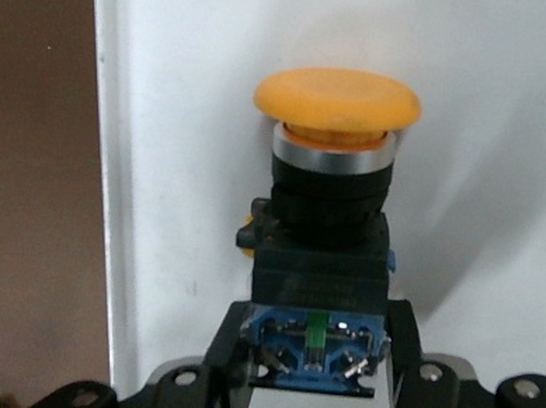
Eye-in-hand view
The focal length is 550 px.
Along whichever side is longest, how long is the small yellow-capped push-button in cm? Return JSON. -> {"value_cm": 4.0}
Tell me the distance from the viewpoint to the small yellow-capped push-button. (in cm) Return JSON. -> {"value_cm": 12.4}
